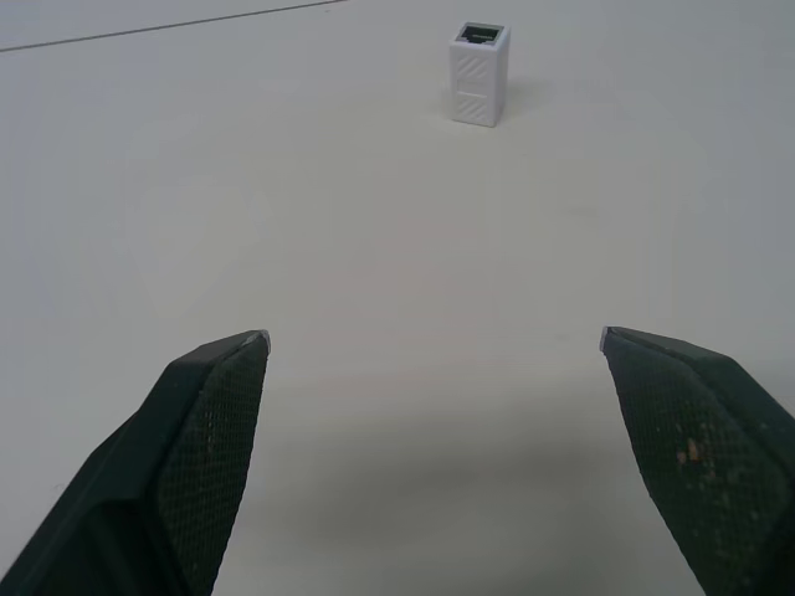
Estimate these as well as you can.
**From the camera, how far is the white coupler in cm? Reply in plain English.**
The white coupler is at a depth of 19.6 cm.

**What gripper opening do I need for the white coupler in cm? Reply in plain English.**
From the image, the width of the white coupler is estimated at 2.3 cm.

